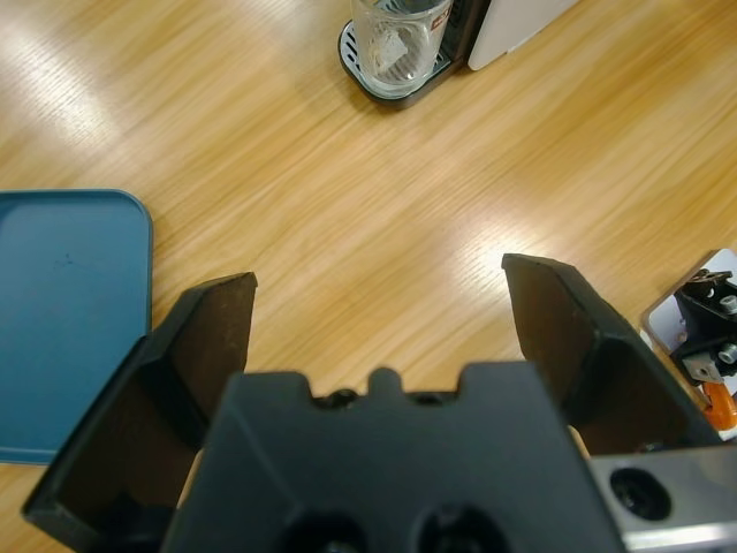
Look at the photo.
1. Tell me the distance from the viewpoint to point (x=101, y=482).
Around 6 cm.
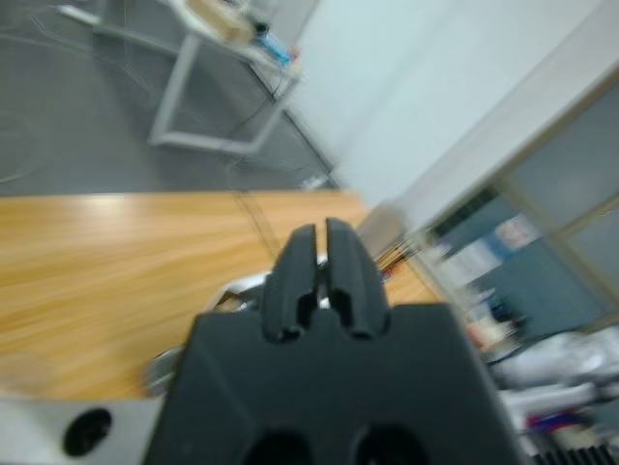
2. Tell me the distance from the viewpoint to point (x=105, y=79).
Around 182 cm.
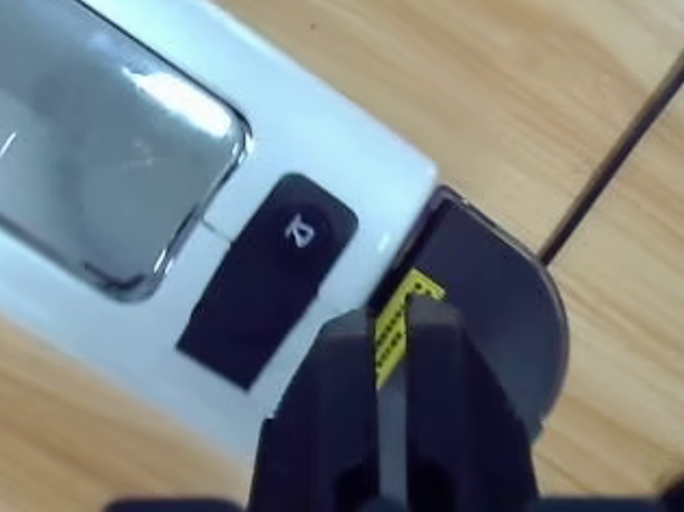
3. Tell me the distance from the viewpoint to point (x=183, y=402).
Around 15 cm.
